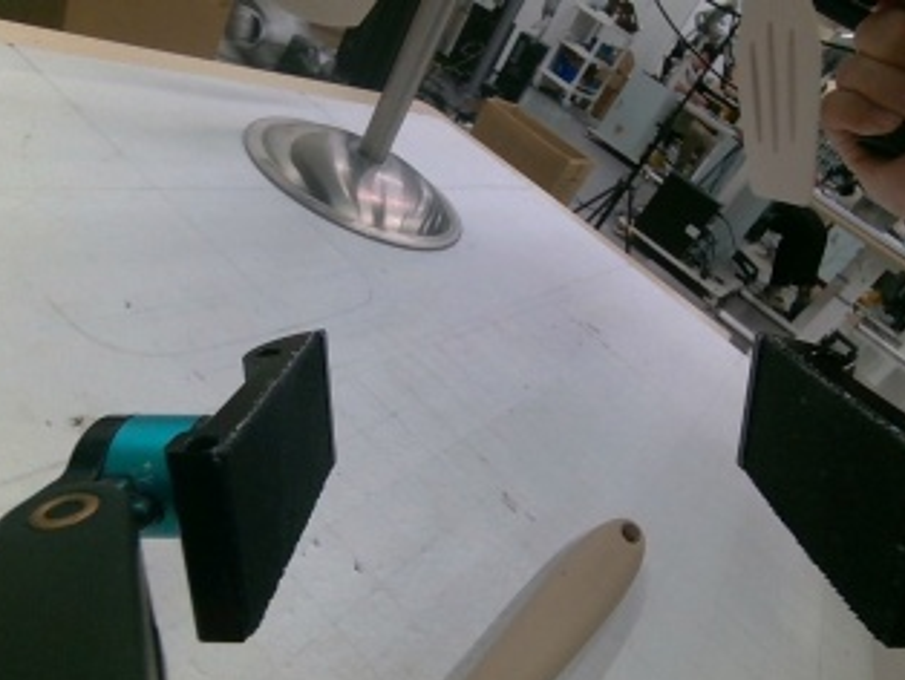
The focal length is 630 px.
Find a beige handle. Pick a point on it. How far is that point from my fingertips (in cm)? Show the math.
Where the fingertips would meet: pixel (532, 386), depth ≈ 11.4 cm
Beige handle: pixel (586, 577), depth ≈ 20.7 cm
Forward = object depth - fingertip depth = 20.7 - 11.4 = 9.3 cm
Right of the fingertips ≈ 2.6 cm
Down from the fingertips ≈ 7.0 cm
Straight-line distance = sqrt(forward^2 + right^2 + down^2) = sqrt(9.3^2 + 2.6^2 + 7.0^2) = 11.9 cm
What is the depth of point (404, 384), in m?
0.267
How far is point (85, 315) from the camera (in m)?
0.206
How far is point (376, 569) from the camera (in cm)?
18.9
